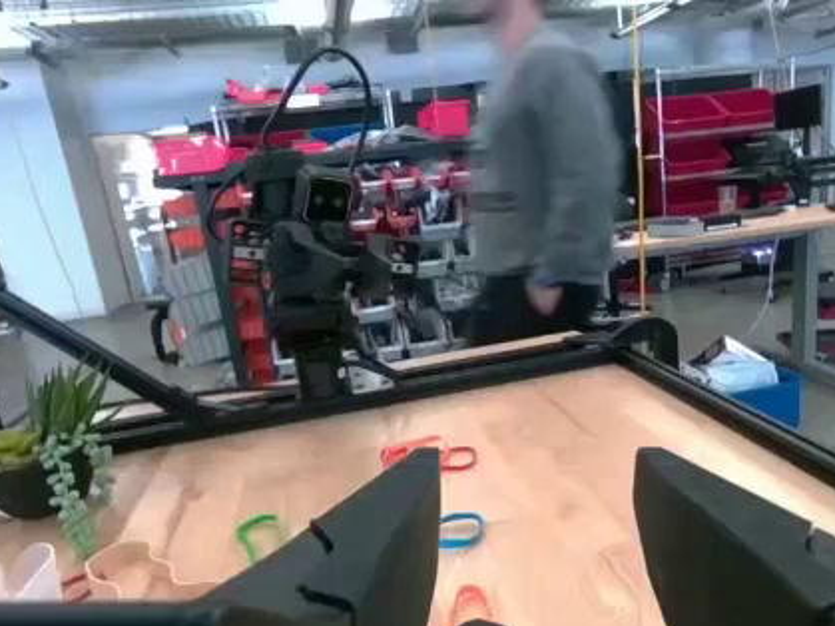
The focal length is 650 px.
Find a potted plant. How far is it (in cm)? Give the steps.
Pixel: (34, 469)
Endpoints: (17, 517), (101, 373)
Size in pixels = √((101 - 17)² + (517 - 373)²) = 167 px
Physical size ≈ 14.1 cm
Distance = focal length · physical size / size in pixels = 650 · 14.1 / 167 = 54.9 cm
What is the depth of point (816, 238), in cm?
264.6
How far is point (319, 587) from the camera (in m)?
0.06
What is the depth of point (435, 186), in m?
2.18
